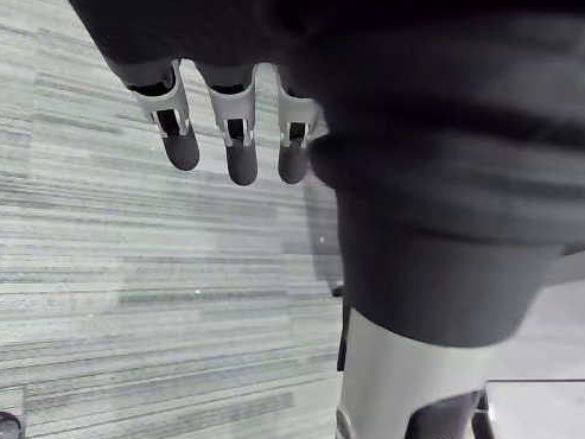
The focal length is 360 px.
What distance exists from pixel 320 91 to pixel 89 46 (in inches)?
29.20

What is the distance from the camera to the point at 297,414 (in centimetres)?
67.8

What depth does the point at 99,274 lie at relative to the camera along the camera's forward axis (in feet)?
1.824

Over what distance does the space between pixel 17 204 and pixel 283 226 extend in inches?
17.94

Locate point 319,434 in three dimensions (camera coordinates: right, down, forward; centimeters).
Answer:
(5.4, 42.3, 69.5)

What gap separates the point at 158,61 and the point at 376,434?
0.353ft

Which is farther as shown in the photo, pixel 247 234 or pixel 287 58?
pixel 247 234

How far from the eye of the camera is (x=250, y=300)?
69.1 centimetres

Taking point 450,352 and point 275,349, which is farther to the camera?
point 275,349

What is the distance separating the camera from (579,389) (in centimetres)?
75.3

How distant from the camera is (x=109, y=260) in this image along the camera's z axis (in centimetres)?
56.9

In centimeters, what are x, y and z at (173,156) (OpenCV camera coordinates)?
(-5.4, -2.9, 16.7)

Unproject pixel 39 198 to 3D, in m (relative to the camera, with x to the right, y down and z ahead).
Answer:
(-0.366, -0.030, 0.540)

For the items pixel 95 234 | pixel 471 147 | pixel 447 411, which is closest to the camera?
pixel 471 147

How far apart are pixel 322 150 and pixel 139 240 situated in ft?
1.958

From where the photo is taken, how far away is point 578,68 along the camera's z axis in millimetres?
41

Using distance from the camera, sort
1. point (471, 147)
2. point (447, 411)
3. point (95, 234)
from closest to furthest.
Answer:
point (471, 147) < point (447, 411) < point (95, 234)

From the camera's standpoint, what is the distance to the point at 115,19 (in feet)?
0.230

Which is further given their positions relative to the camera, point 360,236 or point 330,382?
point 330,382

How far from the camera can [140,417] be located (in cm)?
53.4

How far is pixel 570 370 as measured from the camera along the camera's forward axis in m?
0.770

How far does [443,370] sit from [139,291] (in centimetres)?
58.3

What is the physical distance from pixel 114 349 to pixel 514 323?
586 millimetres
